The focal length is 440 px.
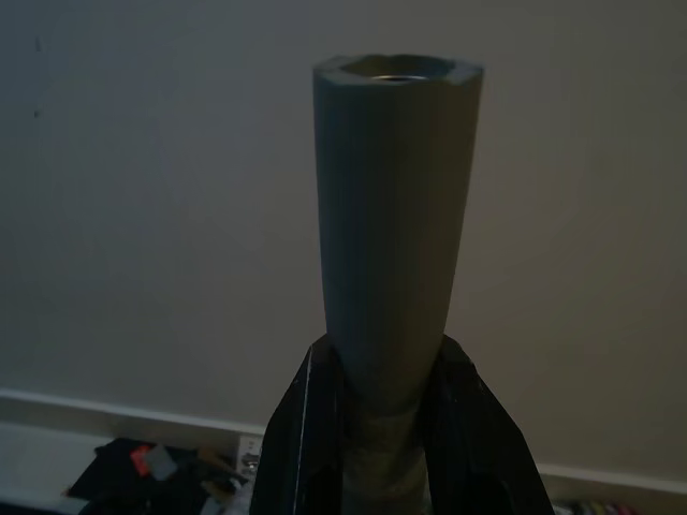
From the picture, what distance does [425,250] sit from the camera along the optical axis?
2.61 inches

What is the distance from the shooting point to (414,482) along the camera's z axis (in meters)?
0.098

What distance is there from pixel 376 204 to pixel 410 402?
0.043 m

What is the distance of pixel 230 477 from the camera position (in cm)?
82.2

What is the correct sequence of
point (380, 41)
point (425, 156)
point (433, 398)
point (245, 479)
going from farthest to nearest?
point (245, 479), point (380, 41), point (433, 398), point (425, 156)

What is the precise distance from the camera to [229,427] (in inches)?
33.38

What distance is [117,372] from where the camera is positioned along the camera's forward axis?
2.724 ft

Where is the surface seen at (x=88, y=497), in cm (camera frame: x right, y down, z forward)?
(-47.6, 45.5, 81.1)

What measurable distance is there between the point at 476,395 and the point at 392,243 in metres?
0.032

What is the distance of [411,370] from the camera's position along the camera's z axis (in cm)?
7.9

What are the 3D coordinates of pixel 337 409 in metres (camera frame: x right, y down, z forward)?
(-0.001, 0.025, 0.071)

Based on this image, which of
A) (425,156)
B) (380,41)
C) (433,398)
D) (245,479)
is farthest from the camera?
(245,479)

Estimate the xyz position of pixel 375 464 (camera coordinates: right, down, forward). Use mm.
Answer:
(6, 44, 90)

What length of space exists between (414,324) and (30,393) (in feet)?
3.570

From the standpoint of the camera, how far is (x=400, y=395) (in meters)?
0.081

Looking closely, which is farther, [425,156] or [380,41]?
[380,41]

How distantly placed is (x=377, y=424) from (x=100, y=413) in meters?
0.983

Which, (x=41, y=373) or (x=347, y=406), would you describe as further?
(x=41, y=373)

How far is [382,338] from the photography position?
0.074 metres

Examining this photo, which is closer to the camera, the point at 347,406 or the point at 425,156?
the point at 425,156

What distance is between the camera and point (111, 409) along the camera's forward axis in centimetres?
87.4
